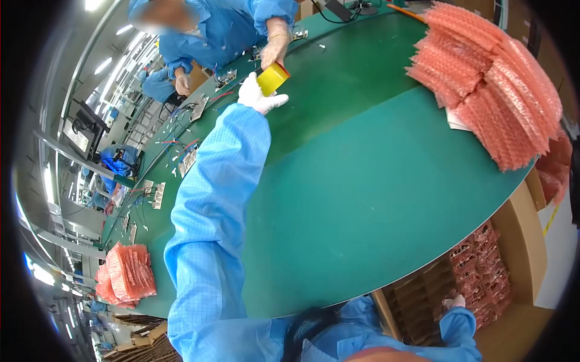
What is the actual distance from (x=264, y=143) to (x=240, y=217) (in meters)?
0.142

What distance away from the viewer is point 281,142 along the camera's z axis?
0.464 meters

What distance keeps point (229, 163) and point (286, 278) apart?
0.853 ft

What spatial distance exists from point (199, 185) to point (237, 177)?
3.17 inches

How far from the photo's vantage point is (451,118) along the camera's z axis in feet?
0.984

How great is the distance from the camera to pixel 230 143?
29.4 centimetres

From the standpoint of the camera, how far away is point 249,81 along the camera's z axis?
1.217 feet

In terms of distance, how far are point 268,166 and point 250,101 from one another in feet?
0.563

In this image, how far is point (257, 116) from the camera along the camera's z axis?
31.3cm

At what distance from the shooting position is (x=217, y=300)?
6.42 inches

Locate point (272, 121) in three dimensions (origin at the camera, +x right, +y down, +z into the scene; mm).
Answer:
(-83, -181, 524)

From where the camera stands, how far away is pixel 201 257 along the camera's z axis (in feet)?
0.638

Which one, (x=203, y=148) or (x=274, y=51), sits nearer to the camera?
(x=203, y=148)

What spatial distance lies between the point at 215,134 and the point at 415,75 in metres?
0.467

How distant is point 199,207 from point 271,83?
1.078 ft

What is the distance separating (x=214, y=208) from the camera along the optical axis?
260 mm

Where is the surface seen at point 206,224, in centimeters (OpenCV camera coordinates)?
(-12.7, 5.7, 22.3)

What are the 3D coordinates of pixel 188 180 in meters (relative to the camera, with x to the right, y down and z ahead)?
(-0.171, -0.003, 0.247)

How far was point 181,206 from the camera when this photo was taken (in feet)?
0.712
